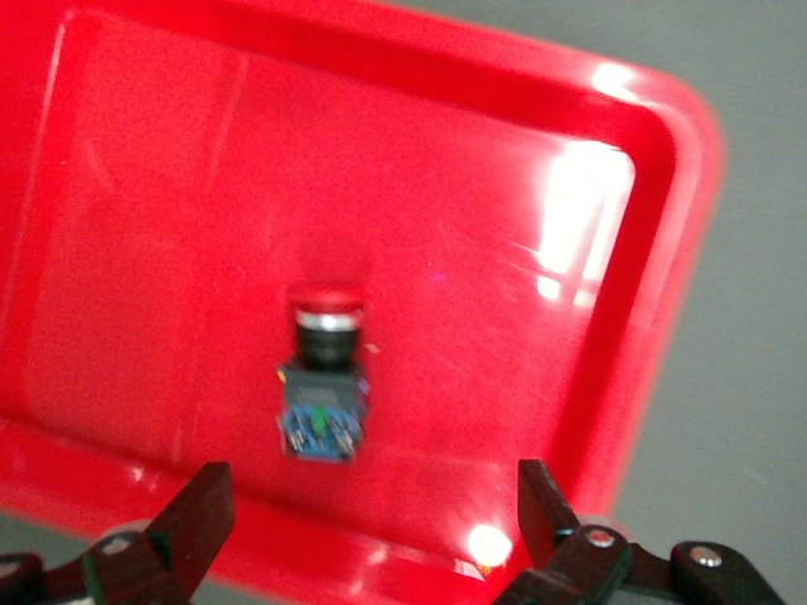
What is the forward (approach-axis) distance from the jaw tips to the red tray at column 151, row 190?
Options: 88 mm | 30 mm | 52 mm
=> 88 mm
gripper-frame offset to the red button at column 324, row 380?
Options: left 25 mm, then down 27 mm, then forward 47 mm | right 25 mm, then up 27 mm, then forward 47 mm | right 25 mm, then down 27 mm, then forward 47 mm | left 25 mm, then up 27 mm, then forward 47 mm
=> left 25 mm, then up 27 mm, then forward 47 mm
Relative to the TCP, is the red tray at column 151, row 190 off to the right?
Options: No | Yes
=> No
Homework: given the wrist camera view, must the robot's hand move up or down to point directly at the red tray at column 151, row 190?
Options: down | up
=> up
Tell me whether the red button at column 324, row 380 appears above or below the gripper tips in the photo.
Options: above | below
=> above
